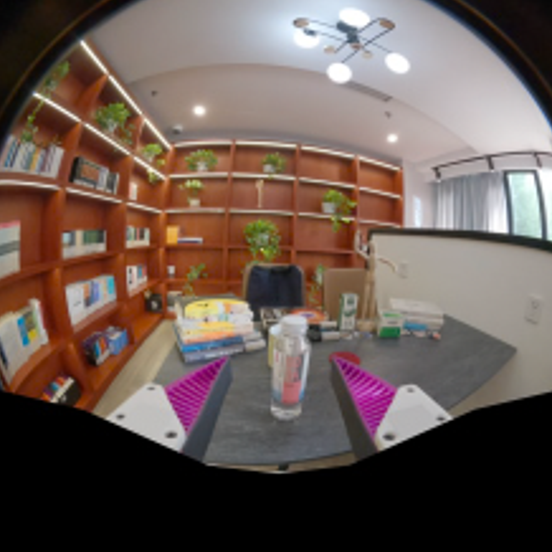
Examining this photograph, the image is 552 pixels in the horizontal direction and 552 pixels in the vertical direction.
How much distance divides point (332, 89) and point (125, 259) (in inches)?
95.76

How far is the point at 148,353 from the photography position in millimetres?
1839

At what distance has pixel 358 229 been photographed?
2.78 meters

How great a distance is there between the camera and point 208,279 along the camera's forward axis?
108.78 inches

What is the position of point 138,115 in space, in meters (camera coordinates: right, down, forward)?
(-1.352, -1.545, 1.345)

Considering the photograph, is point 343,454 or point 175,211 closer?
point 343,454

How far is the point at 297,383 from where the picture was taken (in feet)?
1.07

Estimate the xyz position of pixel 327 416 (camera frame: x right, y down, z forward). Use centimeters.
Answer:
(9.6, 26.6, 34.7)

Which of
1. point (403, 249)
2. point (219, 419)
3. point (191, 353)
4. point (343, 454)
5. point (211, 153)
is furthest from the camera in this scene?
point (211, 153)

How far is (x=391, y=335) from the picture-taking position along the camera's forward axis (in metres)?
0.69

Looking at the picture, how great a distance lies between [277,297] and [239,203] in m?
1.78

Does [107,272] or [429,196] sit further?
[429,196]

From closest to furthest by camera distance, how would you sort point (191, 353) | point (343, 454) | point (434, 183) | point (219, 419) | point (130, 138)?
point (343, 454) → point (219, 419) → point (191, 353) → point (130, 138) → point (434, 183)

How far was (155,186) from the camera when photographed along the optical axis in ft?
7.94

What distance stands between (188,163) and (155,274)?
1.51 m

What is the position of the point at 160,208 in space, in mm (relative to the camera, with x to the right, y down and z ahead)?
(-1446, -832, 2410)

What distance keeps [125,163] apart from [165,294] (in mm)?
1791

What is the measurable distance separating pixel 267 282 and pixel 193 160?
81.04 inches

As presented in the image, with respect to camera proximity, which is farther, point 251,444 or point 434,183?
point 434,183

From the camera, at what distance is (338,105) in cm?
167.5

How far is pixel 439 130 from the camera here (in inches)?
59.91

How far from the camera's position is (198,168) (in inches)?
93.81

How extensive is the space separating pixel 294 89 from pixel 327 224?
179.3 cm
